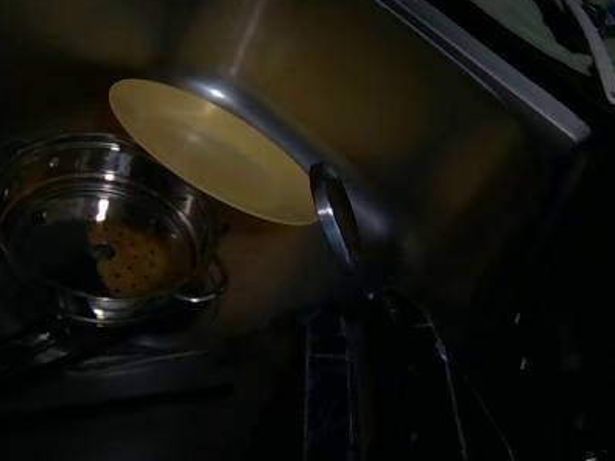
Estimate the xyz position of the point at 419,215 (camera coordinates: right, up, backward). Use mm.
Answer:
(110, 15, -617)

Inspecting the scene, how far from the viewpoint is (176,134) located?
0.594m

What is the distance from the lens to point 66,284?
47.3 centimetres

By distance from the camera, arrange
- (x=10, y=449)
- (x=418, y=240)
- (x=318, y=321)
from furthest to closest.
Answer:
(x=418, y=240), (x=10, y=449), (x=318, y=321)

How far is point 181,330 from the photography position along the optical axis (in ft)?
1.627

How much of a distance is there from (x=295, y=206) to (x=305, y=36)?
0.525ft

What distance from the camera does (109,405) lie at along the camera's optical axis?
1.424 ft

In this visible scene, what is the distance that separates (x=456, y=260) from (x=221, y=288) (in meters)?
0.220

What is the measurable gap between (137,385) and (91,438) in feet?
0.169

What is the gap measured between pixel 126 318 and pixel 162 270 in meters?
0.056

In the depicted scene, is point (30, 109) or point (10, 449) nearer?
point (10, 449)

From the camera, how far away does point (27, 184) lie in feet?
1.550

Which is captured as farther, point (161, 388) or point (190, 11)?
point (190, 11)

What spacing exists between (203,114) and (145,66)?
69 mm

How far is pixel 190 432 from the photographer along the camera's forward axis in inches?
17.61

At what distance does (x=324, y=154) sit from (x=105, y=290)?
262 mm

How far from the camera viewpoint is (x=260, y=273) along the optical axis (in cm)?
56.2

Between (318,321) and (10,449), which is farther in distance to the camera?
(10,449)

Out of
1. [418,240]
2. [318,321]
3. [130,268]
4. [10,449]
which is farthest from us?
[418,240]

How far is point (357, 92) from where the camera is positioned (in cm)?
59.7

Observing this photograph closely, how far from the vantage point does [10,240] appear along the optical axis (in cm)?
45.2

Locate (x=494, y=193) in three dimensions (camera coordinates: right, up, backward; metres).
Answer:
(0.165, 0.033, -0.551)

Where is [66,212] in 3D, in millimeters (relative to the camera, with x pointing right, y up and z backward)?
(-192, 14, -498)
